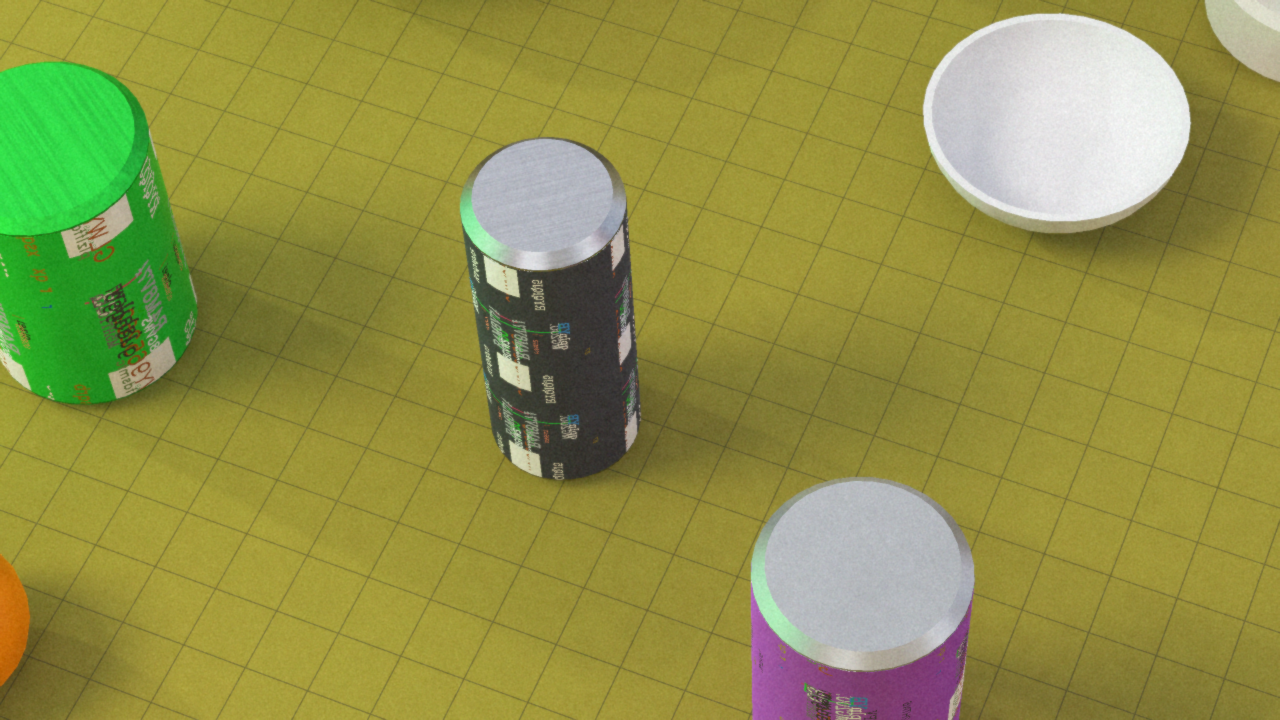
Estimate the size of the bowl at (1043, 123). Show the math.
Real span ≈ 9.6 cm
Opposite edges: (924, 123), (1189, 123)
Span in pixels = 1189 − 924 = 265 px
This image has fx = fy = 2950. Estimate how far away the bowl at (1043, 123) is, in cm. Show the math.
Depth = focal length × real span ÷ span in pixels = 2950 × 9.6 ÷ 265 = 106.9 cm
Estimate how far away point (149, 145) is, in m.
0.99
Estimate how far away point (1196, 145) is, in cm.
110.6
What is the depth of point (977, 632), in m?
0.99
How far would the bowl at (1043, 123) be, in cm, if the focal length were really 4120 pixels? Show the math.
Depth = focal length × real span ÷ span in pixels = 4120 × 9.6 ÷ 265 = 149.3 cm
